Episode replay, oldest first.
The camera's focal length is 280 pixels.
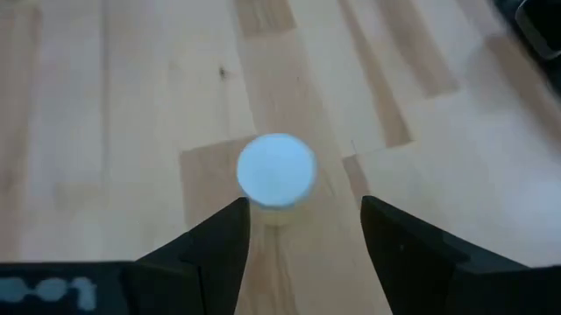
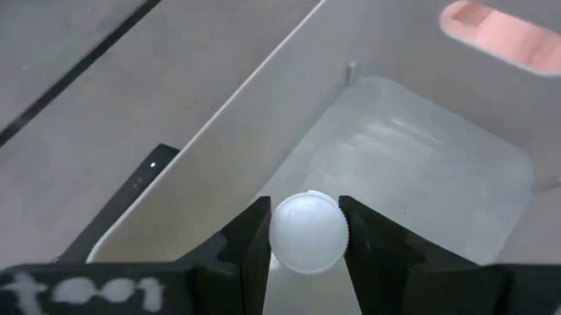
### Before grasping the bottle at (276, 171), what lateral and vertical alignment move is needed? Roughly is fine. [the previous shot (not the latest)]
0.01 m to the left, then 0.02 m up

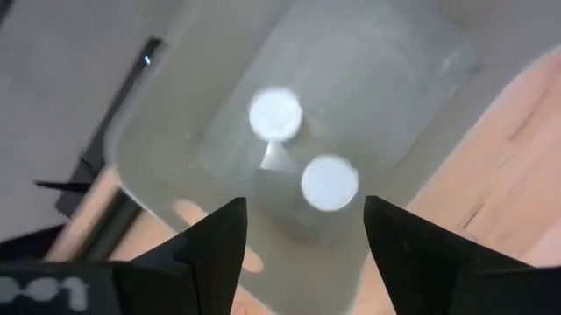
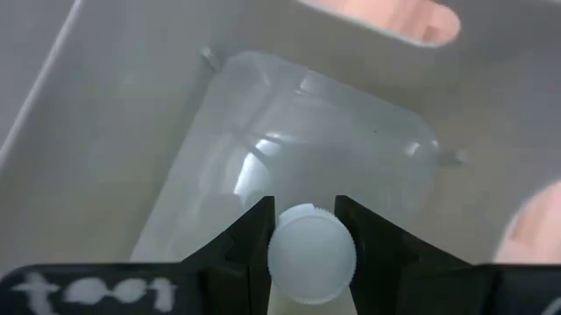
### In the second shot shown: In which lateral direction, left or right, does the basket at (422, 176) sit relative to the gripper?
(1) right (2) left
(1) right

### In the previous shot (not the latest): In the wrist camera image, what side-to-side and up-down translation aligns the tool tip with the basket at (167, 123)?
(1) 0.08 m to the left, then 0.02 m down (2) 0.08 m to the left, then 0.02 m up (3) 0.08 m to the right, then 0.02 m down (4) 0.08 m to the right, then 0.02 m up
(2) 0.08 m to the left, then 0.02 m up

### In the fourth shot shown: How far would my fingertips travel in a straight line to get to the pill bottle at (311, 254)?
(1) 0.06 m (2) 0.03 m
(2) 0.03 m

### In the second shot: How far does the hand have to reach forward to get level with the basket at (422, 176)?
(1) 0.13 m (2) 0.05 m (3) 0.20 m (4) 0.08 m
(2) 0.05 m

